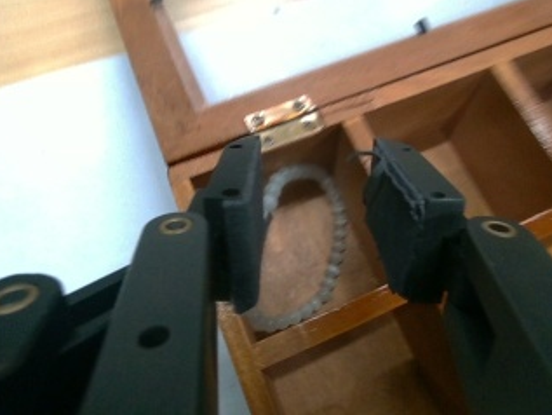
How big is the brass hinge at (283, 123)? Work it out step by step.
Physical span ~ 2.4 cm
Edges: (254, 134), (318, 111)
Apparent span = sqrt((318 - 254)**2 + (134 - 111)**2) = 68 px
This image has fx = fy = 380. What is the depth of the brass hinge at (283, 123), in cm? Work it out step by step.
Distance from the camera = focal length * physical span / apparent span = 380 * 2.4 / 68 = 13.4 cm
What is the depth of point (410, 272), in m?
0.08
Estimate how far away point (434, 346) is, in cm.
13.1
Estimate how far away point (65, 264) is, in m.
0.16
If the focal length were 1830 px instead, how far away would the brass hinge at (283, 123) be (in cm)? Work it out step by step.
Distance from the camera = focal length * physical span / apparent span = 1830 * 2.4 / 68 = 64.6 cm
